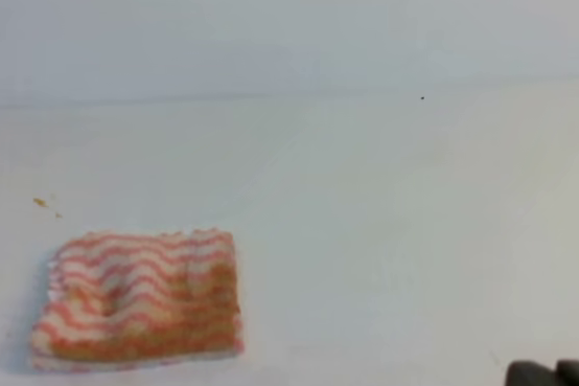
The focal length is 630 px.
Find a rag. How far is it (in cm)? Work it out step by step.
Pixel: (140, 298)
Edges: (45, 303), (237, 293)
Size in pixels = √((237 - 45)² + (303 - 293)²) = 192 px
Actual size ≈ 10.5 cm
Distance = focal length × actual size / size in pixels = 630 × 10.5 / 192 = 34.5 cm
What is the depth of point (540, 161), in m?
0.534
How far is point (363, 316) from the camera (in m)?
0.377
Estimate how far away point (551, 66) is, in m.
0.655
